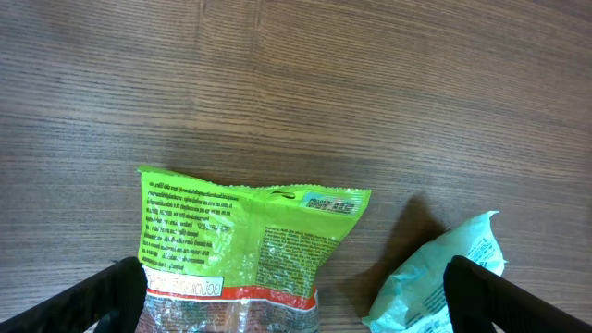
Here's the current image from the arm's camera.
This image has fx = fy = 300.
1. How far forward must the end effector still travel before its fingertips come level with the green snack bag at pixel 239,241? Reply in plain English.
Along the tool axis, the green snack bag at pixel 239,241 sits beyond the tool tip by 7.1 cm.
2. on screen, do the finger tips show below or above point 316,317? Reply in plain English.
In the image, the finger tips are above point 316,317.
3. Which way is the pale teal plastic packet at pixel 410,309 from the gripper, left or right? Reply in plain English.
To line up with the pale teal plastic packet at pixel 410,309, the gripper must shift right.
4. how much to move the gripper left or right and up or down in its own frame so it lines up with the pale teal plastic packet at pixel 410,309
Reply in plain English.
To line the gripper up with the pale teal plastic packet at pixel 410,309 in its own frame, it should move 8.2 cm to the right and 11.2 cm down.
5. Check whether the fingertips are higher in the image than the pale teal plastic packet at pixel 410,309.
Yes.
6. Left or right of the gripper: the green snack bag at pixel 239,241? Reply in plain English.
Relative to my fingers, the green snack bag at pixel 239,241 is on my left.
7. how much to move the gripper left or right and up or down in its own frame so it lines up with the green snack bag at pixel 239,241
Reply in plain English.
To center the green snack bag at pixel 239,241 on the tool axis, the gripper moves 3.4 cm to the left and 4.7 cm down.
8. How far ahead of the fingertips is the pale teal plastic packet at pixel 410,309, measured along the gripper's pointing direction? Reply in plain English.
The fingertips would come level with the pale teal plastic packet at pixel 410,309 after a forward move of 7.6 cm.
